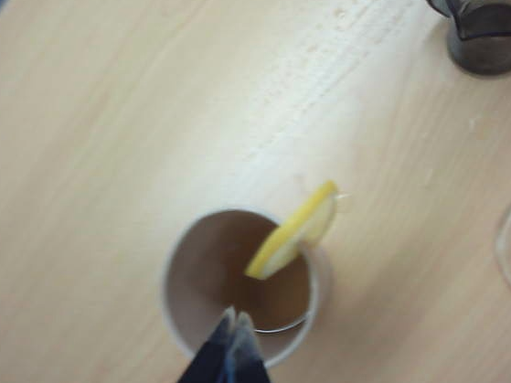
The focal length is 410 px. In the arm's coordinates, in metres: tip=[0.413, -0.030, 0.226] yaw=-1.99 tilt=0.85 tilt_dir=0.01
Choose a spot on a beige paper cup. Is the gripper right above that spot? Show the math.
Beige paper cup: at (192, 314)
Going straight down, the gripper lands at: (381, 300)
Offset right in the image ≈ -0.076 m
Offset up in the image ≈ -0.006 m
Image right, in the arm's axes = (cos(yaw), sin(yaw)) = (cos(-1.99), sin(-1.99)) = (-0.407, -0.913)
Image up, in the arm's axes = (-sin(yaw), cos(yaw)) = (0.913, -0.407)
Move = offset right * image right + offset up * image up = -0.076 * (-0.407, -0.913) + (-0.006) * (0.913, -0.407) = (0.025, 0.072) m
New position = tip + move = (0.413, -0.030) + (0.025, 0.072) = (0.438, 0.042) m
Length of the move = sqrt(0.025^2 + 0.072^2) = 0.076 m
Lined up (within 0.02 m)? 0.076 >= 0.02, so no
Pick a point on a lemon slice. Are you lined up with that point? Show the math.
Lemon slice: at (305, 226)
Going straight down, the gripper lands at: (381, 300)
Offset right in the image ≈ -0.008 m
Offset up in the image ≈ 0.033 m
Image right, in the arm's axes = (cos(yaw), sin(yaw)) = (cos(-1.99), sin(-1.99)) = (-0.407, -0.913)
Image up, in the arm's axes = (-sin(yaw), cos(yaw)) = (0.913, -0.407)
Move = offset right * image right + offset up * image up = -0.008 * (-0.407, -0.913) + 0.033 * (0.913, -0.407) = (0.033, -0.006) m
New position = tip + move = (0.413, -0.030) + (0.033, -0.006) = (0.446, -0.036) m
Length of the move = sqrt(0.033^2 + (-0.006)^2) = 0.034 m
Lined up (within 0.02 m)? 0.034 >= 0.02, so no
